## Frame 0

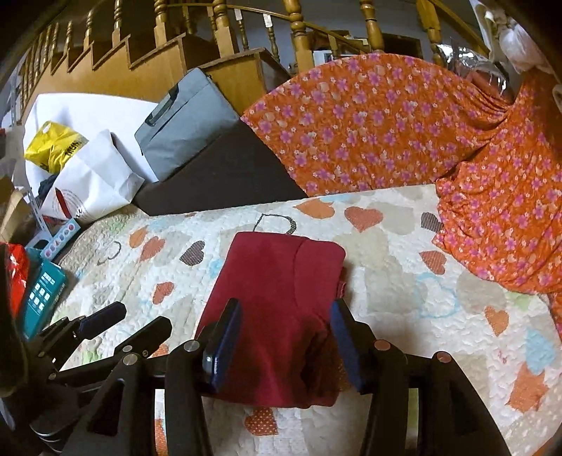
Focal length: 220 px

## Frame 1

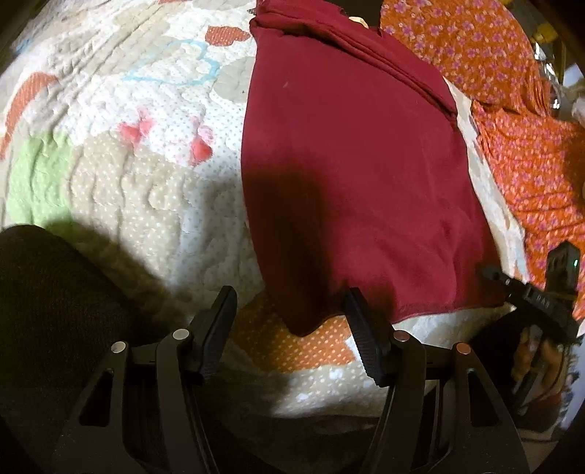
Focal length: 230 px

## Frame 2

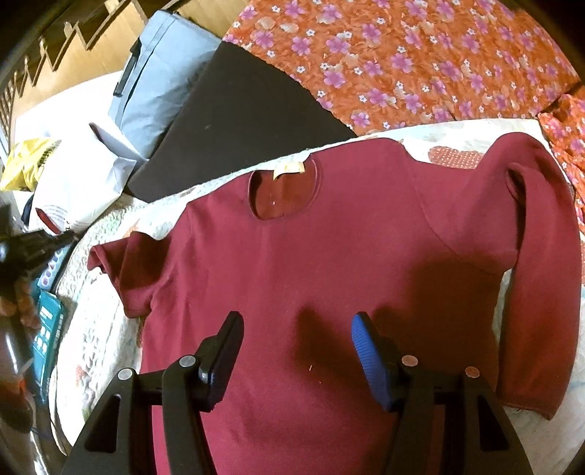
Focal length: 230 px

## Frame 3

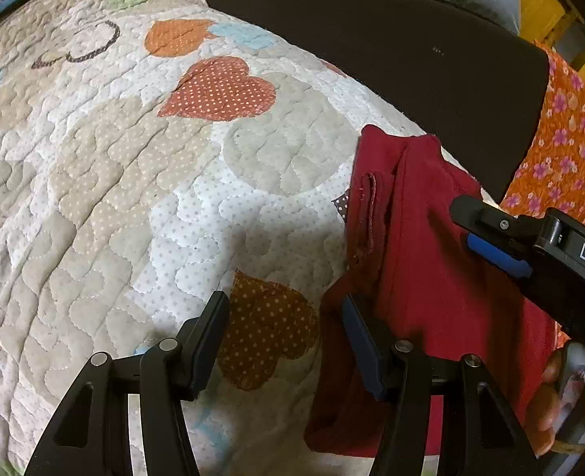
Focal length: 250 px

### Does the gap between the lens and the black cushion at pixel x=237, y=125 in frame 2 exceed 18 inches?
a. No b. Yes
a. No

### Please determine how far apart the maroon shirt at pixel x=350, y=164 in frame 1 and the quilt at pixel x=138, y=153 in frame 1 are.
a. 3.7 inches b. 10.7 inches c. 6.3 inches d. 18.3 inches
c. 6.3 inches

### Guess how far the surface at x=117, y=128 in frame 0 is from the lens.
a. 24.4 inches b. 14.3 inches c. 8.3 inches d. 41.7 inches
a. 24.4 inches

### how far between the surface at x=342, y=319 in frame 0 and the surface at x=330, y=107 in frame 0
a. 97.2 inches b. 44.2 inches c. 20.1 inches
c. 20.1 inches

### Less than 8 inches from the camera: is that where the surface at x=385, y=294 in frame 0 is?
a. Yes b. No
b. No

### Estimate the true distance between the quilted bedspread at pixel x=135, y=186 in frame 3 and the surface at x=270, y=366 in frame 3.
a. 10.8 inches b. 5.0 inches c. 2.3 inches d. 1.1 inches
b. 5.0 inches

